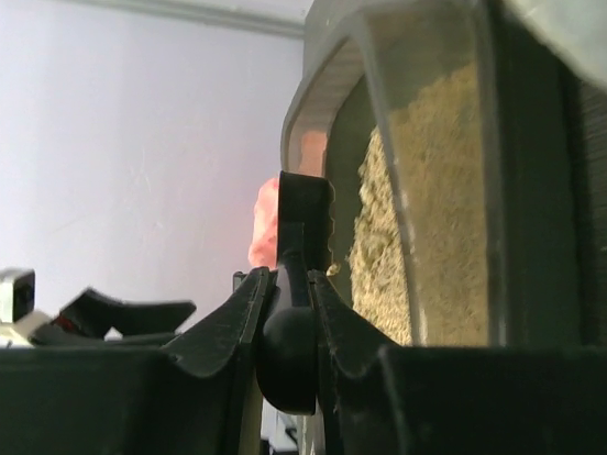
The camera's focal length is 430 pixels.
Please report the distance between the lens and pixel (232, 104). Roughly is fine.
about 870 mm
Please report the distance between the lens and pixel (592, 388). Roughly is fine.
about 33 mm
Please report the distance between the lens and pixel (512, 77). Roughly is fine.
about 194 mm
